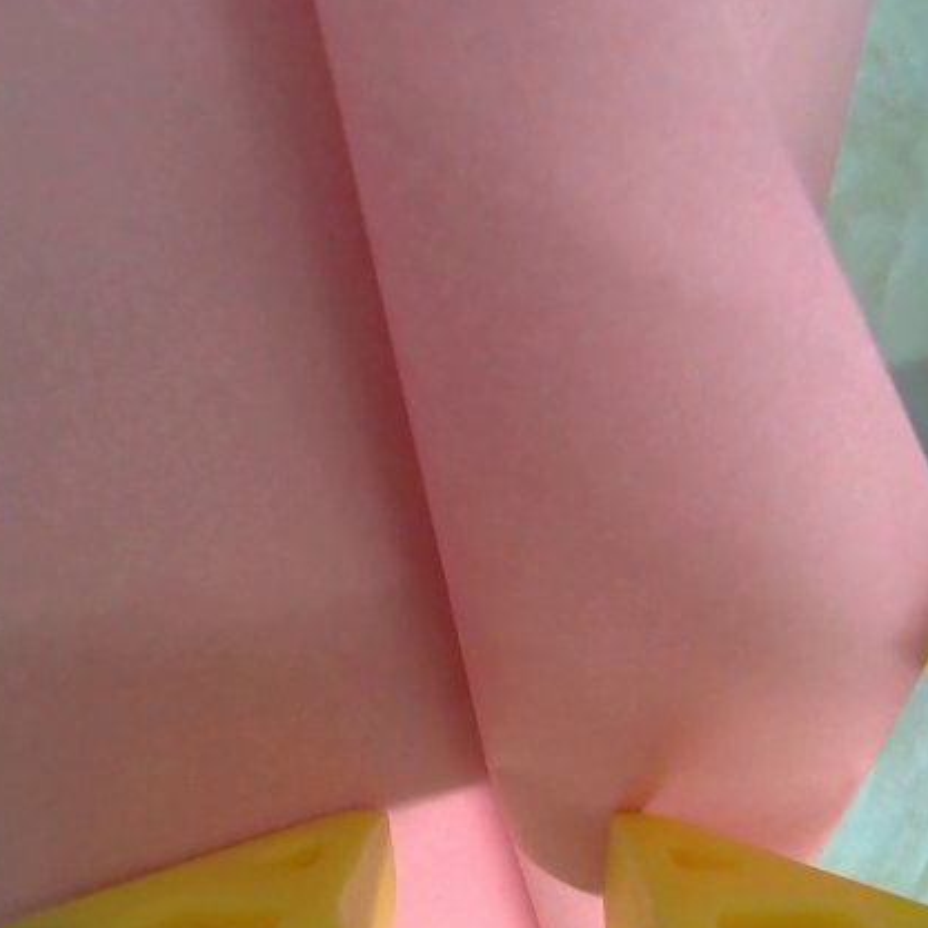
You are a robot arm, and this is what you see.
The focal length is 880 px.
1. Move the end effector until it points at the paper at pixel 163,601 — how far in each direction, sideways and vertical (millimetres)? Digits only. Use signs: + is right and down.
[-26, -37]
